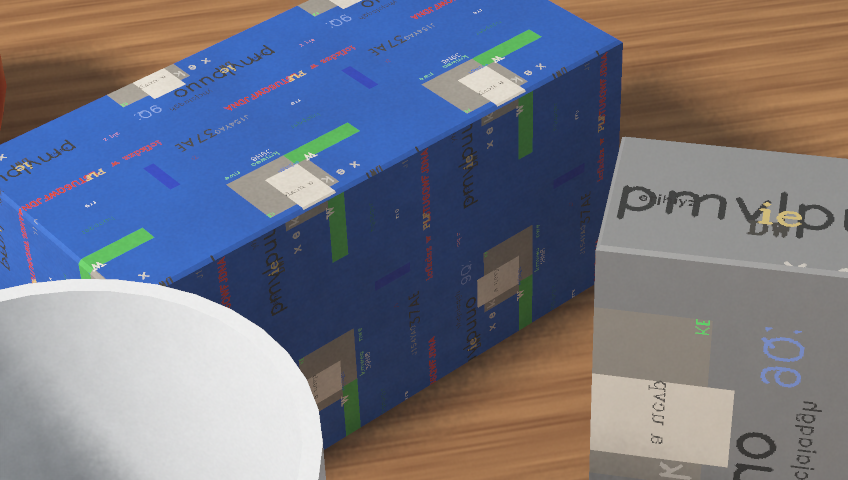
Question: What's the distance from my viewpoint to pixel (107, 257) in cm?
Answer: About 40.0 centimetres

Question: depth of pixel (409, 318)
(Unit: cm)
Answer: About 45.2 centimetres

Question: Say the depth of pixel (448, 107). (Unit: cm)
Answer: About 43.7 centimetres

